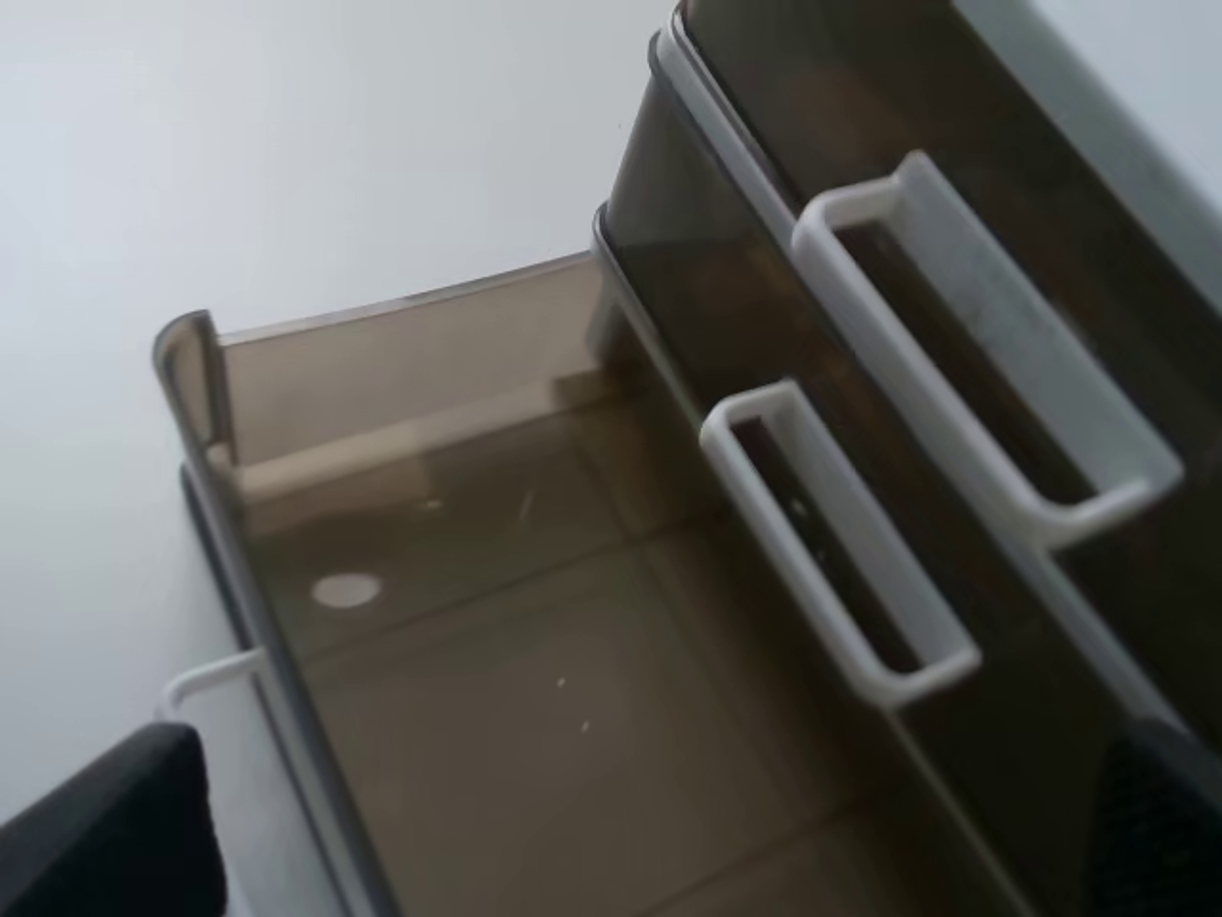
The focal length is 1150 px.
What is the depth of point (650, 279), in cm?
41.1
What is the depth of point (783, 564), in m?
0.319
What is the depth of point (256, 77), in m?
0.564
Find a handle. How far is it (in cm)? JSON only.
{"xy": [913, 602], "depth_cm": 32.3}
